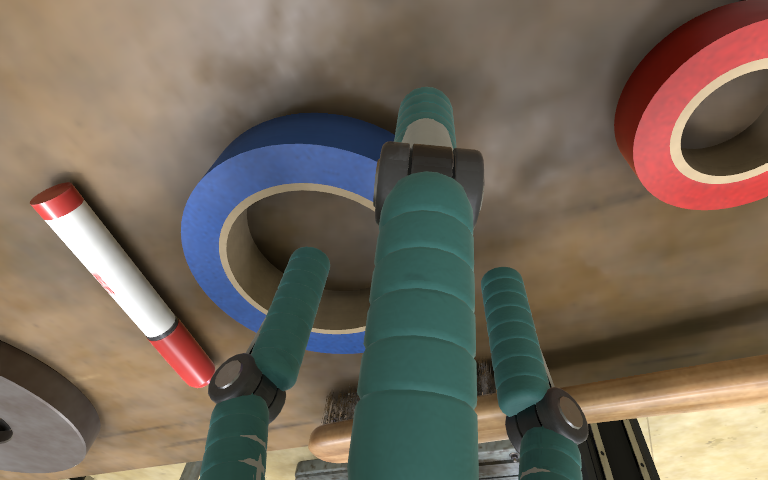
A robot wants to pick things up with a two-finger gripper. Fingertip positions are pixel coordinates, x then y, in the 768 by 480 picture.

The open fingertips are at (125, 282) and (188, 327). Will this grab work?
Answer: No

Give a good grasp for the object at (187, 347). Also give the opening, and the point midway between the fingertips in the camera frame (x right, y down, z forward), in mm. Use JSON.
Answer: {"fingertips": [[121, 319], [208, 304]], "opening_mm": 57, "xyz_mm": [-120, 39, 237]}

